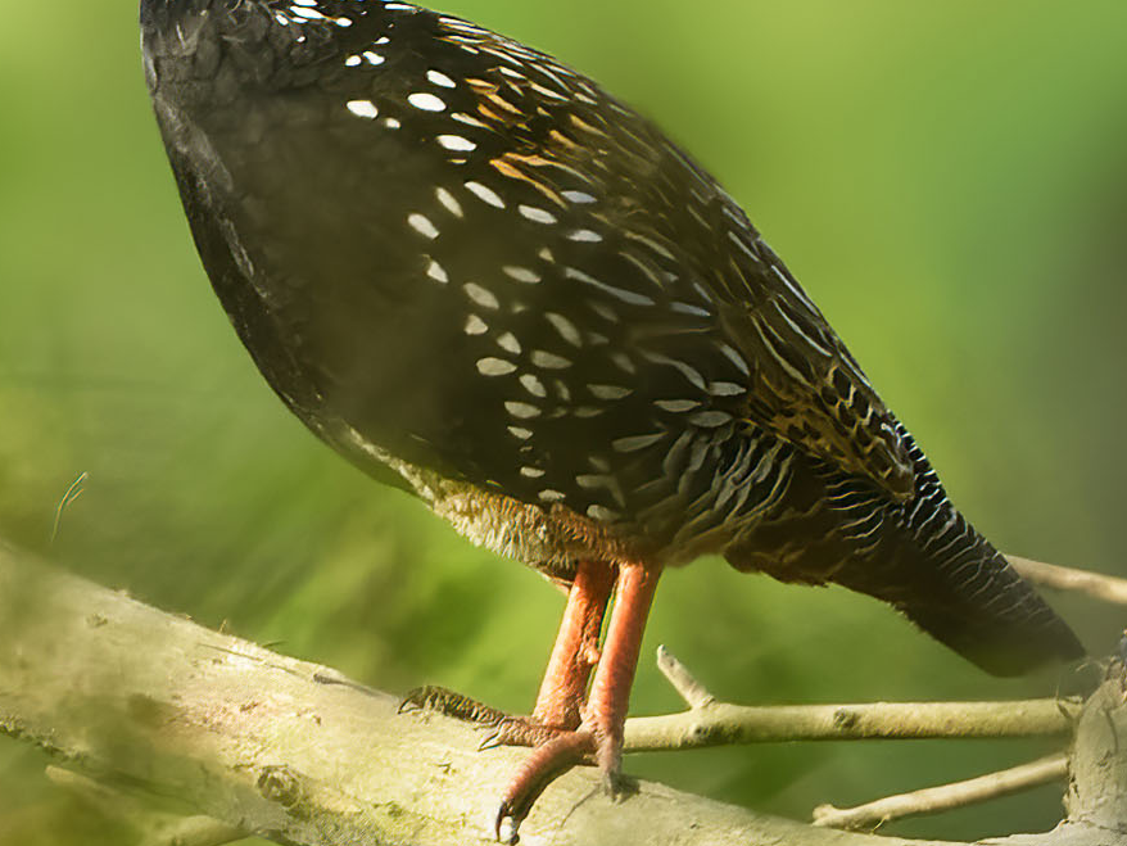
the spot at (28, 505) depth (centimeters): 39.5
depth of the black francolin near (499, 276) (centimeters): 40.3
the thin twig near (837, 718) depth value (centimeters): 41.5
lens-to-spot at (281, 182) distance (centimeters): 40.5
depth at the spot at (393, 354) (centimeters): 40.1
